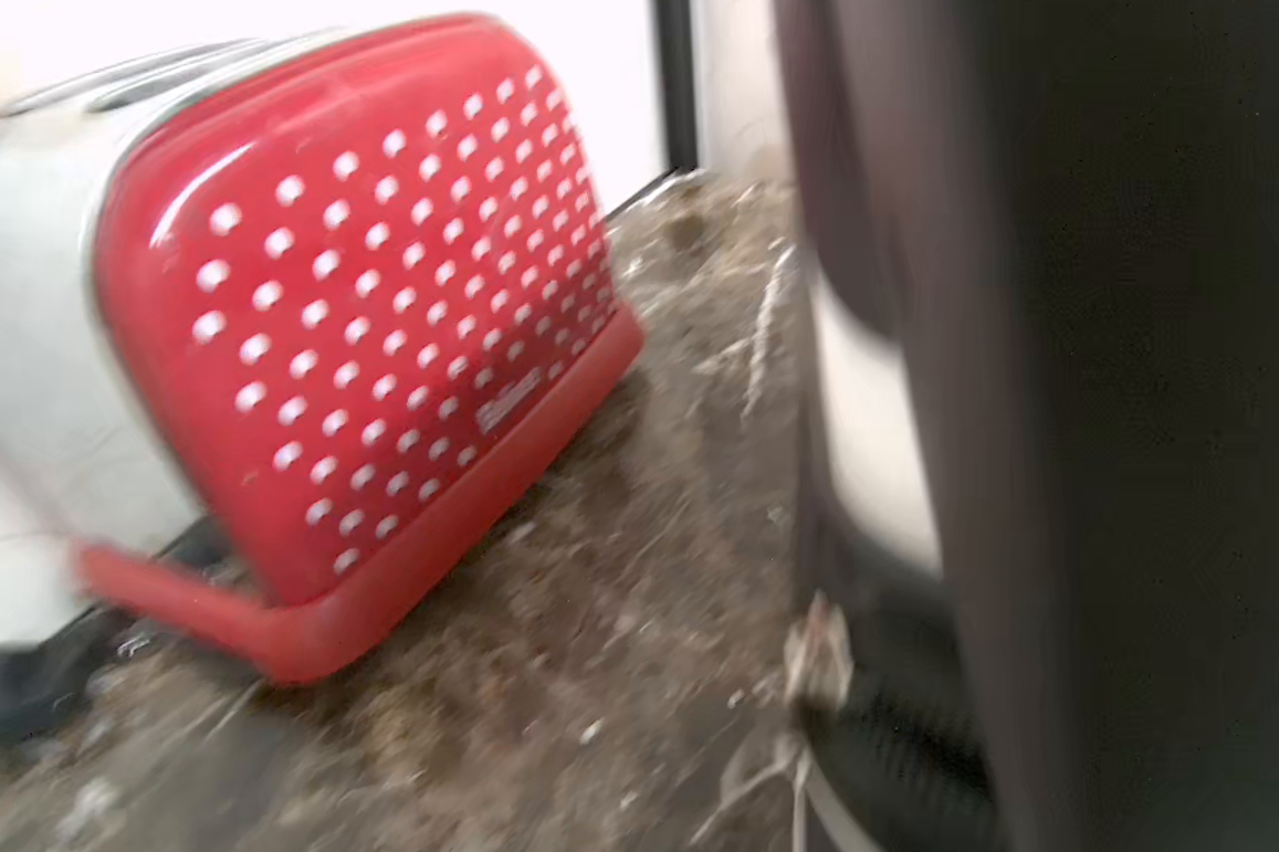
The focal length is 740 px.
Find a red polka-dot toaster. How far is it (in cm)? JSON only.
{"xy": [245, 274], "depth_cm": 24.2}
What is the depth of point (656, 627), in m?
0.321
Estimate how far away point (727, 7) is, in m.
0.703
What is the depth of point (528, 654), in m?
0.313
